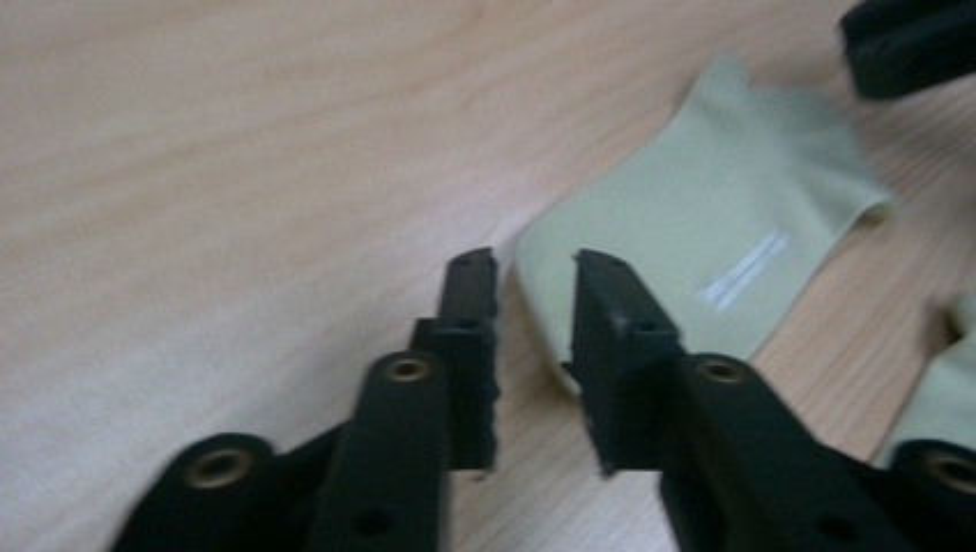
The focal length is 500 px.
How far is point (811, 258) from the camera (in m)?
0.190
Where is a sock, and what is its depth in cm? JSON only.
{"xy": [703, 247], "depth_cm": 18.3}
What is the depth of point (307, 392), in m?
0.135
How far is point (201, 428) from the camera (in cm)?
12.6
